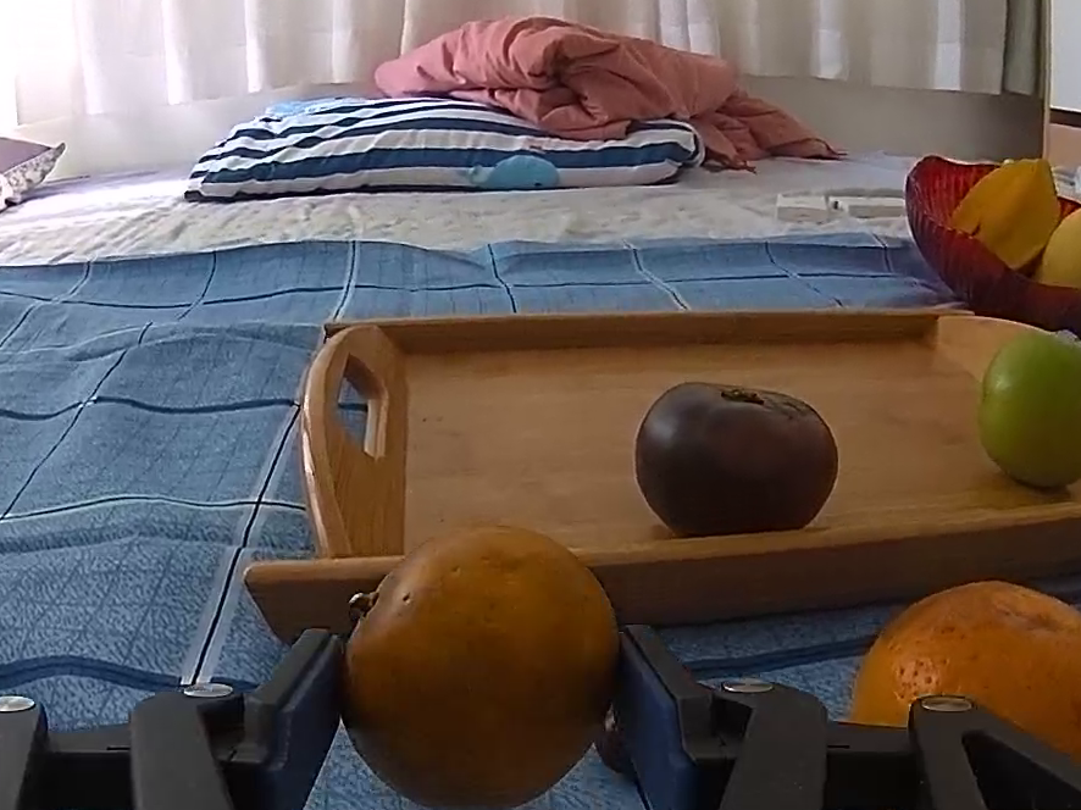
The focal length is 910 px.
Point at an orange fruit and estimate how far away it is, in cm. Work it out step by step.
Location: (482, 665)
Edges: (344, 666), (613, 672)
Span in the image = sqrt((613 - 344)^2 + (672 - 666)^2) = 269 px
True span ≈ 4.0 cm
Depth = focal length * true span / span in the image = 910 * 4.0 / 269 = 13.5 cm
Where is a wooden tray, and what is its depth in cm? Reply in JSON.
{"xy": [525, 403], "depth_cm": 41.5}
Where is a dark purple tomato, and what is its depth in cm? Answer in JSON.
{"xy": [735, 458], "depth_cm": 27.0}
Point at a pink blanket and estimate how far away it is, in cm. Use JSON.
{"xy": [586, 73], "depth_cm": 119.6}
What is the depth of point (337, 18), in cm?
162.7
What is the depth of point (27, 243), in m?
1.02
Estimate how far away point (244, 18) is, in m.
1.61
